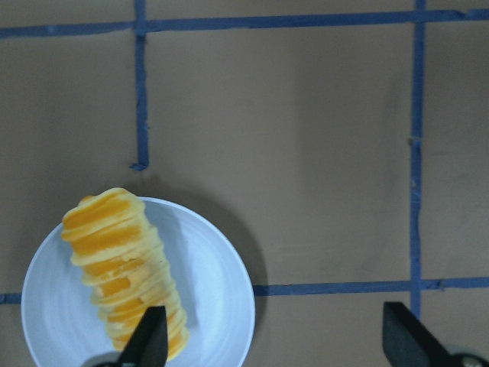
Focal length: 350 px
The bread at [126, 271] appears at a camera distance of 26.7 centimetres.
To reach the bread at [126, 271], the hand has to go left.
